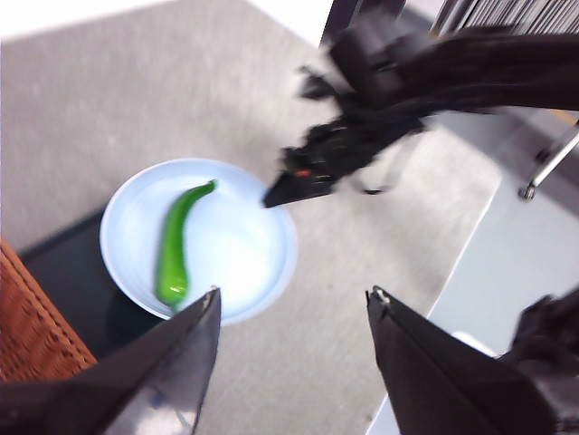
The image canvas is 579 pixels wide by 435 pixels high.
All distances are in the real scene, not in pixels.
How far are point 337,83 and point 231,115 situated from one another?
33.9cm

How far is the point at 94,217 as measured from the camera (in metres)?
0.512

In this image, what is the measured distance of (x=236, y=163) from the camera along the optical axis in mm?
647

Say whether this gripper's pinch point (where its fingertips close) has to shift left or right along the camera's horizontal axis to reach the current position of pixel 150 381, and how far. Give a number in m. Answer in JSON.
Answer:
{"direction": "left", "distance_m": 0.027}

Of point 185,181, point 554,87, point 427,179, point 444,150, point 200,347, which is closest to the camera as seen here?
point 200,347

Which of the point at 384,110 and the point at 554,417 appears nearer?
the point at 554,417

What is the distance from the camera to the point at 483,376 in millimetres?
74

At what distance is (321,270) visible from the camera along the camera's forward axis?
1.853 ft

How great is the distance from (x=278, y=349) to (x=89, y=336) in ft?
0.657

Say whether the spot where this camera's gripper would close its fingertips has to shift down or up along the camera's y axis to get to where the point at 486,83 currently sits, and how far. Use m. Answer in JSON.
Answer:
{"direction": "up", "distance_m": 0.138}

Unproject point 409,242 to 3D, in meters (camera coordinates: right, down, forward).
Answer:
(0.178, 0.038, 0.648)

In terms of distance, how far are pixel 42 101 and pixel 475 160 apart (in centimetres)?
78.3

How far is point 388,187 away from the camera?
0.716 meters

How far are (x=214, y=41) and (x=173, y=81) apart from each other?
0.560 ft

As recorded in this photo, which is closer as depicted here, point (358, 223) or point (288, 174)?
point (288, 174)

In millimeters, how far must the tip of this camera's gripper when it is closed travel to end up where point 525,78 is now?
297

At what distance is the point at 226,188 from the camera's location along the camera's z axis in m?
0.588

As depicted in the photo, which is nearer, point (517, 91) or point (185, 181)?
point (517, 91)

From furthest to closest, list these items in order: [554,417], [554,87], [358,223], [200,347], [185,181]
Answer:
[358,223] → [185,181] → [554,87] → [200,347] → [554,417]

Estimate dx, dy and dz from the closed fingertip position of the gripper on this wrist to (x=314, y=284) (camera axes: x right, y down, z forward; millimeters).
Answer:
(24, 61, 415)

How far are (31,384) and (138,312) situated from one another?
0.425 meters

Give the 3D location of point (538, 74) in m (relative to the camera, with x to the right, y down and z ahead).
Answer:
(0.187, -0.111, 0.319)

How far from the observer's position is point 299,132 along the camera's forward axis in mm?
741

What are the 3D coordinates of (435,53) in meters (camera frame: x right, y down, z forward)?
(0.120, -0.142, 0.358)

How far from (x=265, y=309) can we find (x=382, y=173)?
35.7 centimetres

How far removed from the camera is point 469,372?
0.259ft

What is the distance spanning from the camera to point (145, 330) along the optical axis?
44.1 centimetres
